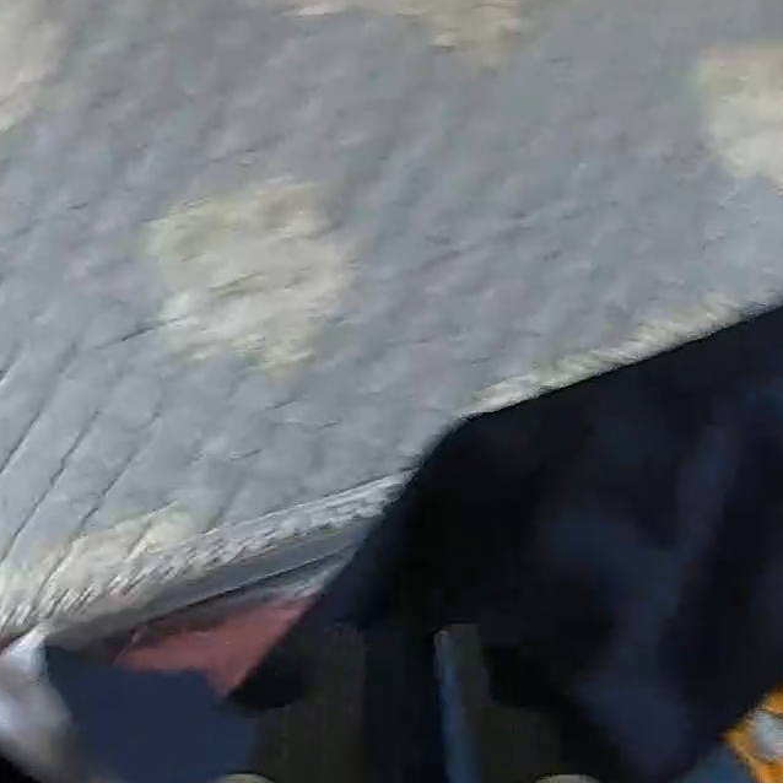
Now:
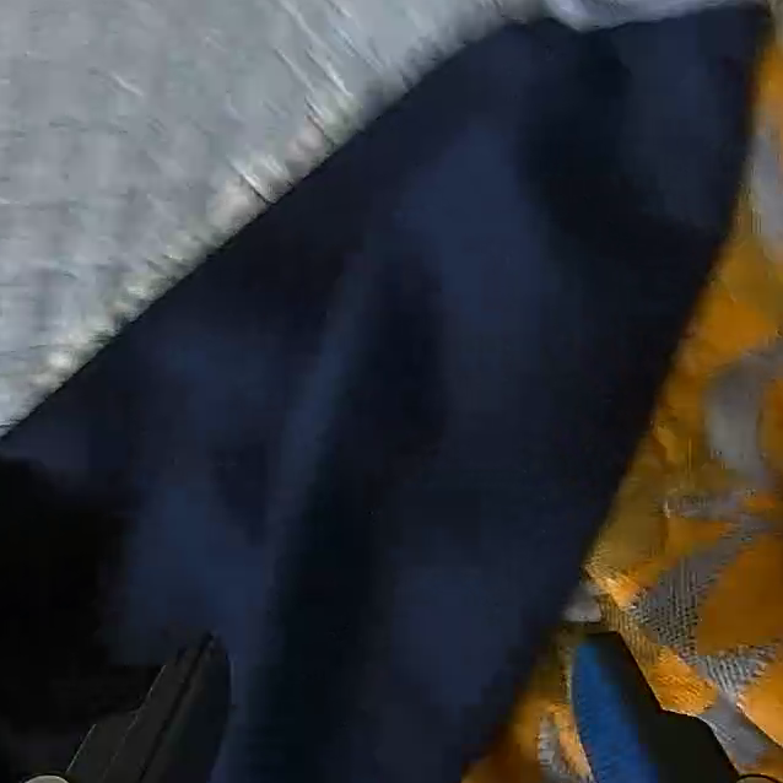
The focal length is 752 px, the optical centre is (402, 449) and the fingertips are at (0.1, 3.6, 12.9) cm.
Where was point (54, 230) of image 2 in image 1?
[522, 297]
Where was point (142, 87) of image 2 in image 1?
[609, 229]
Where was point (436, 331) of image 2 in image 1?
out of view
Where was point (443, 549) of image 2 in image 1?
out of view
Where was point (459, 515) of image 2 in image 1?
out of view
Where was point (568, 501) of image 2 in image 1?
out of view
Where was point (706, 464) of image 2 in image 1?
out of view
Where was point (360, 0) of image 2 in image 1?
[758, 235]
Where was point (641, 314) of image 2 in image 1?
out of view
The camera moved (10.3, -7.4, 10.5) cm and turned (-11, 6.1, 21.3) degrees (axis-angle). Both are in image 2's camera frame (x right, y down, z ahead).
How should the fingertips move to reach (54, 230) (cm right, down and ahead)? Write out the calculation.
Same point in image 1: (522, 297)
Lens distortion: too large to triangulate
Depth by eye: about 23.8 cm
Right of the camera: about -12.4 cm
Down from the camera: about -7.8 cm
From the fingertips = (right, down, depth) - fingertips = (-12.4, -7.8, 23.8) - (0.1, 3.6, 12.9) = (-12.5, -11.4, 10.9) cm
If I closed now, would that point be between the fingertips? no
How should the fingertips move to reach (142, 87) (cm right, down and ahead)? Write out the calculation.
Same point in image 1: (609, 229)
Lens distortion: too large to triangulate
Depth by eye: about 23.5 cm
Right of the camera: about -9.3 cm
Down from the camera: about -13.0 cm
From the fingertips = (right, down, depth) - fingertips = (-9.3, -13.0, 23.5) - (0.1, 3.6, 12.9) = (-9.4, -16.6, 10.6) cm
If I closed now, would that point be between the fingertips? no
